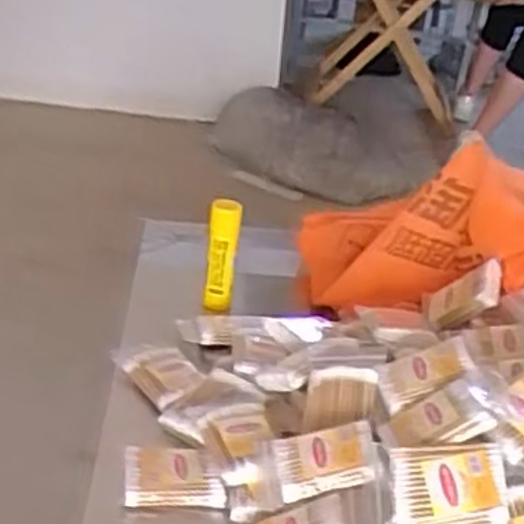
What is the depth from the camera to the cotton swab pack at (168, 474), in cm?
62.1
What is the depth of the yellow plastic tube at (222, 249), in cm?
83.6
